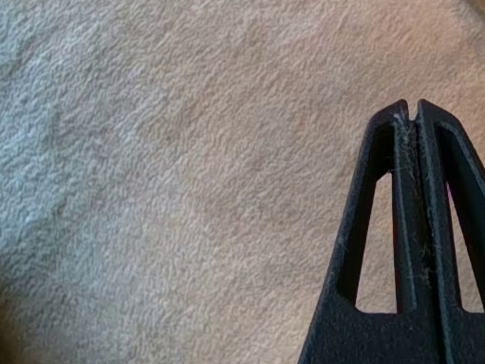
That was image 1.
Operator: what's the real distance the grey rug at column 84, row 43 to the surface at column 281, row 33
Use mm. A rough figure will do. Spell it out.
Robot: two hundred fifteen millimetres
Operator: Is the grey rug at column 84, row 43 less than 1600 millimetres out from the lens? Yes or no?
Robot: yes
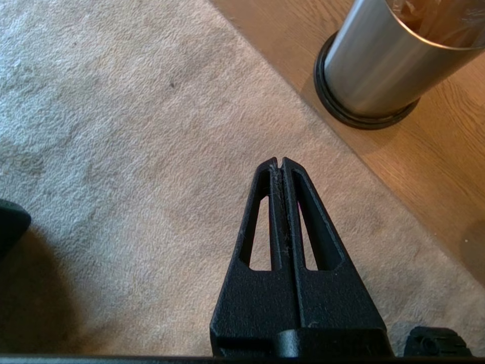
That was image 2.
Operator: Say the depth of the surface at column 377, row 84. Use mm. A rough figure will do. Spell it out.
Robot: five hundred twenty-six millimetres
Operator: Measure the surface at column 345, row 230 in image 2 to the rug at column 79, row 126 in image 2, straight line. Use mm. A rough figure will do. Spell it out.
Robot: five hundred eighty-two millimetres
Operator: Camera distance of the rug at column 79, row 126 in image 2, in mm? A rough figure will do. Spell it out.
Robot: six hundred eighty-nine millimetres
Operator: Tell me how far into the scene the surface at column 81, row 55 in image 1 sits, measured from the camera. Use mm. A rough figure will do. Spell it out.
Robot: seven hundred fifteen millimetres
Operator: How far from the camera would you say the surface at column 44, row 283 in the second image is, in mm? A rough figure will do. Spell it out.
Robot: six hundred fifty-two millimetres
